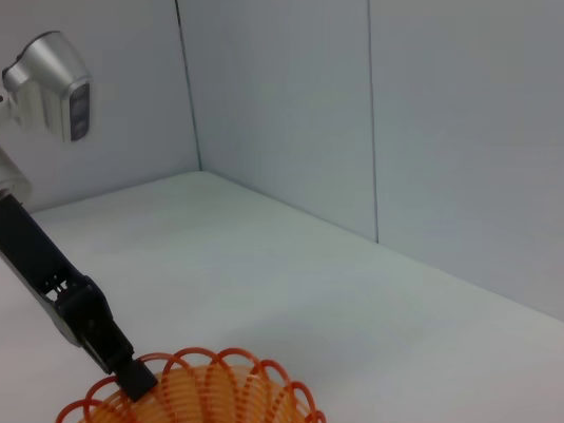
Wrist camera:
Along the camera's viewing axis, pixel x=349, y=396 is 426 mm out.
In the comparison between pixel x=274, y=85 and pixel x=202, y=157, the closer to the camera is pixel x=274, y=85.
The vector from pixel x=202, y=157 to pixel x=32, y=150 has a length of 231 mm.
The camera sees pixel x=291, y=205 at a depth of 763 mm.
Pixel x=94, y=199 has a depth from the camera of 863 mm.
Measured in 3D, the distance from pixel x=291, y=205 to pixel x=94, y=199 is 281 mm.
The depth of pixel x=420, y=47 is 512 mm.
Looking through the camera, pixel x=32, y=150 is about 809 mm away.
